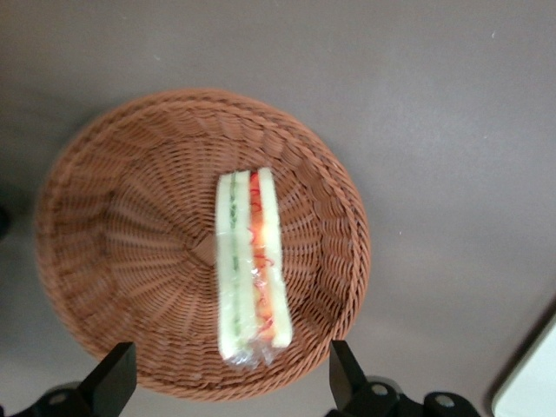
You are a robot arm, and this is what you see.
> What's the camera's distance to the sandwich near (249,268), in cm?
I'd estimate 25.4 cm.
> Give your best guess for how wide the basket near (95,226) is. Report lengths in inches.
I'd estimate 11.3 in.
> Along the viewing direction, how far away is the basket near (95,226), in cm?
The basket near (95,226) sits about 32.1 cm away.
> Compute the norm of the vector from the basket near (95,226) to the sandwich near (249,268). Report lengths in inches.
Best guess: 6.7 in.
